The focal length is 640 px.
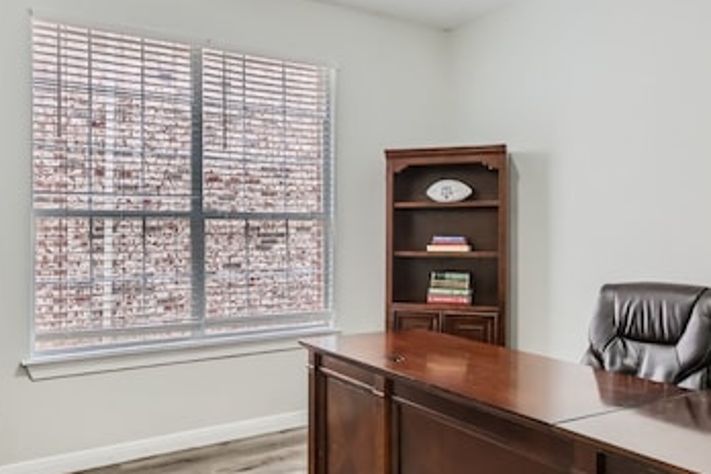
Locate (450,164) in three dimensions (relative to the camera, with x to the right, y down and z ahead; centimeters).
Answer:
(60, -47, 410)

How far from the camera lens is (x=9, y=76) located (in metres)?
3.00

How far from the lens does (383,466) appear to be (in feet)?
7.18

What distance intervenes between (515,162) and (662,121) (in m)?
0.98

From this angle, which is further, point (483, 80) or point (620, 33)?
point (483, 80)

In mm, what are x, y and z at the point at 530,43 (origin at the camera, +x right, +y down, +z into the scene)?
(1086, -1213, 3991)

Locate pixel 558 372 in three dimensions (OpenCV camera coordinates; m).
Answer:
(0.65, 0.43, 2.09)

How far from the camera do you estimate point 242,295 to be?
3769mm

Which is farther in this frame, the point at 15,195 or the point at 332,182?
the point at 332,182

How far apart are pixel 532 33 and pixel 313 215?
1.77 metres

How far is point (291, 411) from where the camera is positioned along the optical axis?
3.92 metres

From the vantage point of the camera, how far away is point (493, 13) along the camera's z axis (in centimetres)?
424

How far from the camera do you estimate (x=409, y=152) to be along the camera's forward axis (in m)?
3.99

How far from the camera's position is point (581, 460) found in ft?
4.81

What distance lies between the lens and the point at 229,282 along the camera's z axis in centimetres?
371

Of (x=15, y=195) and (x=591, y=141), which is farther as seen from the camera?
(x=591, y=141)

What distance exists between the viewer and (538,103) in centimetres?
394

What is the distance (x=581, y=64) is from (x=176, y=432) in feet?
10.1

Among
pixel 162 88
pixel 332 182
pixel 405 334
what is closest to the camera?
pixel 405 334

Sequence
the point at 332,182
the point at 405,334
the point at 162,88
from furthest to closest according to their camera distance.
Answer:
the point at 332,182, the point at 162,88, the point at 405,334

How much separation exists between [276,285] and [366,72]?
1528 mm

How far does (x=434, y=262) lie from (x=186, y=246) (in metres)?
1.65

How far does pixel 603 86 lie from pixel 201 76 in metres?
2.25
